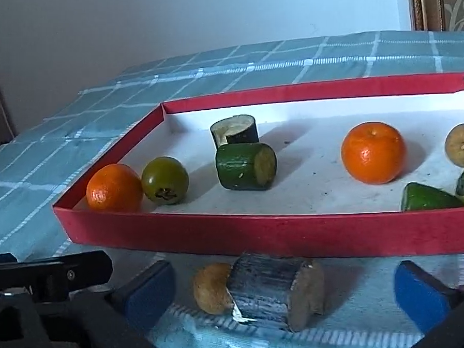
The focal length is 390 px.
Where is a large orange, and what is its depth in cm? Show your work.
Location: (373, 149)
Endpoints: (341, 153), (405, 153)
Span in pixels = 405 − 341 = 64 px
Physical span ≈ 4.3 cm
Depth = focal length × physical span / span in pixels = 390 × 4.3 / 64 = 26.2 cm
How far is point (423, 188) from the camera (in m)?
0.190
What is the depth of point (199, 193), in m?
0.281
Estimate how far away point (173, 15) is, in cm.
89.7
